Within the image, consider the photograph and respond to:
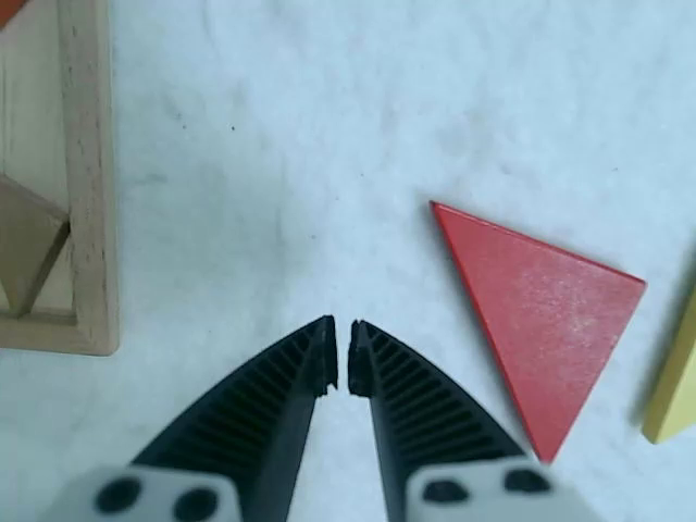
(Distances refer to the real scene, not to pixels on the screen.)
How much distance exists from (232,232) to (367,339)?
2.19 inches

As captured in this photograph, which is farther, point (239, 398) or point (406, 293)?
point (406, 293)

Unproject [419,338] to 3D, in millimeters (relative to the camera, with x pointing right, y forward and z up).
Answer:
(19, 156, -25)

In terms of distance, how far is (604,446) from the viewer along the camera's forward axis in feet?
0.542

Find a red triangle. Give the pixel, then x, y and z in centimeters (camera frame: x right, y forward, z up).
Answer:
(537, 315), at (5.3, 14.6, -1.6)

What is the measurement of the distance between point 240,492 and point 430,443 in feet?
0.110

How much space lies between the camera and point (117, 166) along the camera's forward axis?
5.61 inches

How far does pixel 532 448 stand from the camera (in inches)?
6.44

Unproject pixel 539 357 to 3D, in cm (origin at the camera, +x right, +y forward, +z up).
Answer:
(5.5, 14.9, -2.9)

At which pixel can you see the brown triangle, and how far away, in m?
(25, 249), 0.147 m

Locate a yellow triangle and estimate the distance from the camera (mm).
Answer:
(674, 392), 153 mm

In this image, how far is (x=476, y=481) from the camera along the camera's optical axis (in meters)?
0.077

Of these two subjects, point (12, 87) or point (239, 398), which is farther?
point (12, 87)

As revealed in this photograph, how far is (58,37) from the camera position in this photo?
133 mm

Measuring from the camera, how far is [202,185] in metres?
0.144

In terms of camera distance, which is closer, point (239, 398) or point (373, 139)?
point (239, 398)

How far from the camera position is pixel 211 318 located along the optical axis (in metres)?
0.154

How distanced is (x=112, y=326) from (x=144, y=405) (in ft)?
0.098

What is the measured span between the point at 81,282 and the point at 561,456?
16.3 cm

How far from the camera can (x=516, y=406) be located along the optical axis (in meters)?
0.156
